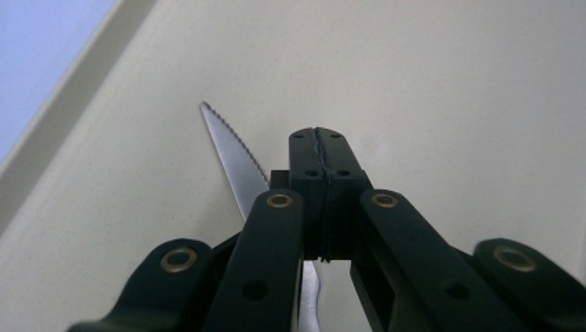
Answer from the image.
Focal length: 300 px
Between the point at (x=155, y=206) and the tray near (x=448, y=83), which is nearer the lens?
The point at (x=155, y=206), it seems.

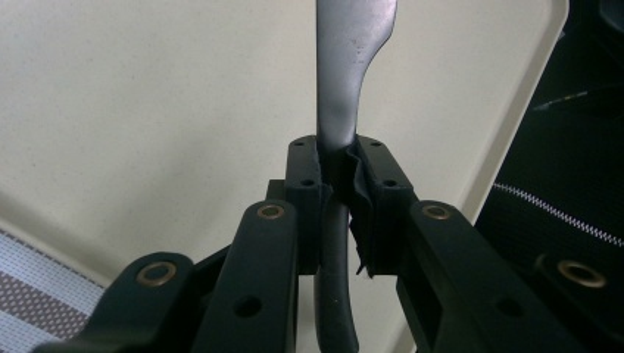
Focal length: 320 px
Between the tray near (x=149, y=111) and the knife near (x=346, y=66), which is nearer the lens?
The knife, it seems.

